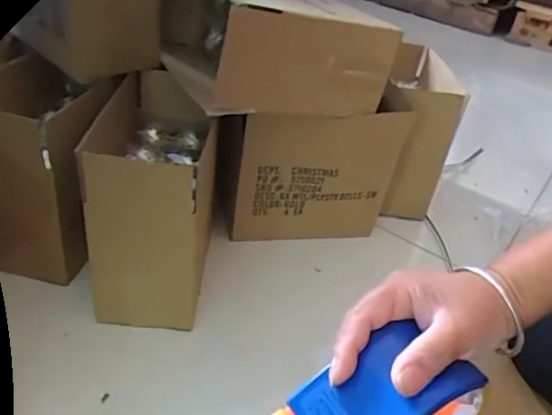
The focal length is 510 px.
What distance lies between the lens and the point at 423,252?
0.814 m

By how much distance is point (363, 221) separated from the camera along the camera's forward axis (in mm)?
810

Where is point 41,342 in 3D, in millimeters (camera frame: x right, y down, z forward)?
(-266, 152, 574)

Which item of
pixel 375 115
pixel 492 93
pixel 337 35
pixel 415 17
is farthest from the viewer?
pixel 415 17

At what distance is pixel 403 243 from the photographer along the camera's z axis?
83.5 cm

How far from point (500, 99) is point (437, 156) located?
105.8 centimetres

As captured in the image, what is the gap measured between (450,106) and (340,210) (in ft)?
0.741

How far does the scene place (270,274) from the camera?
0.729 m

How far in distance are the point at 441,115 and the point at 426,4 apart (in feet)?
4.787

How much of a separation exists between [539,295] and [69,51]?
566 millimetres

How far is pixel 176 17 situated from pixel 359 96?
270mm

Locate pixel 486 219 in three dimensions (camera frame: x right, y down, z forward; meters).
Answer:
(0.376, 0.022, 0.907)

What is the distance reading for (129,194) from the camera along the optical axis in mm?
522

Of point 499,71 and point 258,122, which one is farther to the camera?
point 499,71

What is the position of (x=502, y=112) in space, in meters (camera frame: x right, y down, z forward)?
(0.745, -0.311, 1.668)

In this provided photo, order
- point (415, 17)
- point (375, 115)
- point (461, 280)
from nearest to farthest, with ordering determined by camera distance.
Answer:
point (461, 280), point (375, 115), point (415, 17)

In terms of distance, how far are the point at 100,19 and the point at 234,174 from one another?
0.250 meters

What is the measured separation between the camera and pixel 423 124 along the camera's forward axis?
2.465ft

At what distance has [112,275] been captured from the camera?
588mm

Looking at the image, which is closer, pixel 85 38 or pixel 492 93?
pixel 85 38

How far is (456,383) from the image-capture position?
282 mm

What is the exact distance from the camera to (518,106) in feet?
5.496
